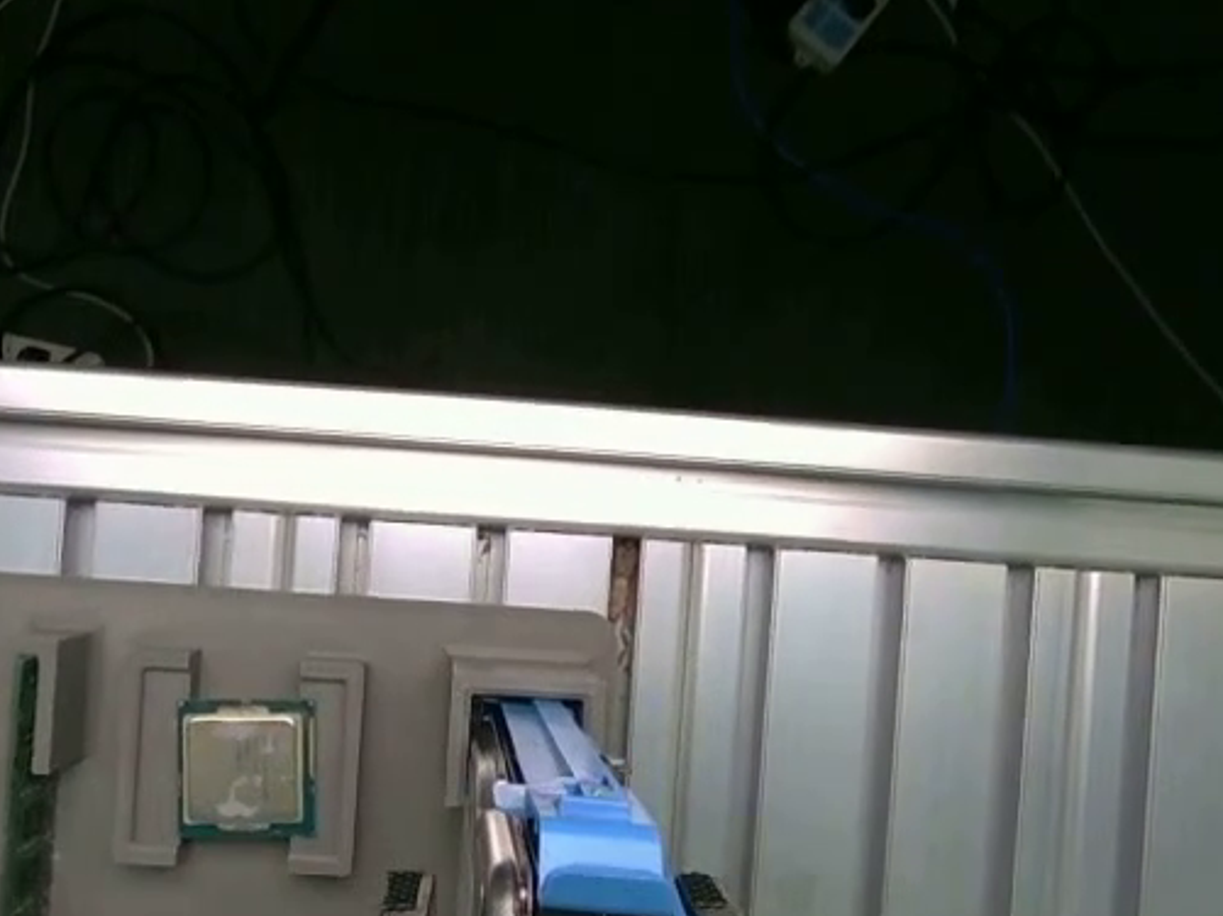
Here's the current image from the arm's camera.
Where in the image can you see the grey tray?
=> (x=35, y=633)
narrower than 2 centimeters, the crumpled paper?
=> Not found.
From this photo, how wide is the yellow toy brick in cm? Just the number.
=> No yellow toy brick in view.
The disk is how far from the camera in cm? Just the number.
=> 12.8
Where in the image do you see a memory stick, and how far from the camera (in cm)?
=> (x=23, y=843), 25.2 centimeters
